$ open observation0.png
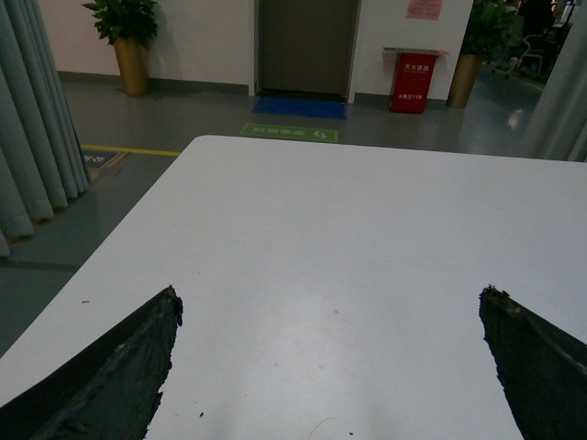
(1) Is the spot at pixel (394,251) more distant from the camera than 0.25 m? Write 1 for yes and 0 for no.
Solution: 1
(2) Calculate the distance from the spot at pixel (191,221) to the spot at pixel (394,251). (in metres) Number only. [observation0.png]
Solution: 0.245
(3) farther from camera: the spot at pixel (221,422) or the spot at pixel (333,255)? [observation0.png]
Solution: spot at pixel (333,255)
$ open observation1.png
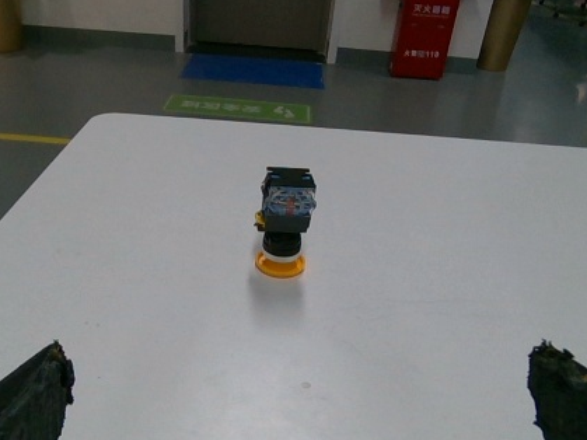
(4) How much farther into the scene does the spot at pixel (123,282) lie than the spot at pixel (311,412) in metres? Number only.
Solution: 0.095
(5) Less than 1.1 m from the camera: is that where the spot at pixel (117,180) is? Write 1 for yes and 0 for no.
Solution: 1
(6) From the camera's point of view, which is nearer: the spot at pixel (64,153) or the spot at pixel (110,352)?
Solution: spot at pixel (110,352)
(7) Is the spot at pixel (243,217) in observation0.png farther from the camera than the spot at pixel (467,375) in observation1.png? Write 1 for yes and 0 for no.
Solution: 1
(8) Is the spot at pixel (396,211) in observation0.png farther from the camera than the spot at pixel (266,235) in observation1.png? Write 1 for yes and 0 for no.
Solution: 1
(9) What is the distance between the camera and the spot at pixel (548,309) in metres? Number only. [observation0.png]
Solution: 0.347
